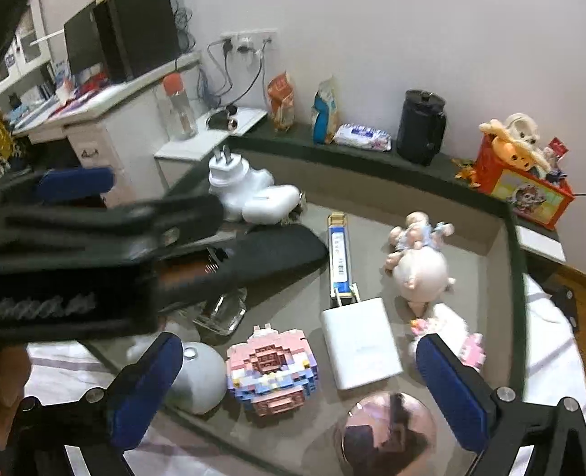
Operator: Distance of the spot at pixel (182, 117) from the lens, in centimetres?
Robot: 91.5 cm
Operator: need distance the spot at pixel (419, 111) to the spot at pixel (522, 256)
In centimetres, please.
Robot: 72.5 cm
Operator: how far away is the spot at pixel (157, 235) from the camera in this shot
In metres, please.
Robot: 0.073 m
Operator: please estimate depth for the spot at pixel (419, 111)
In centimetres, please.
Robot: 72.1 cm
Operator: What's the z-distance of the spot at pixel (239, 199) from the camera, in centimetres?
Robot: 24.0 cm
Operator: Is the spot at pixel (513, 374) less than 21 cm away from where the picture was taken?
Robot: yep
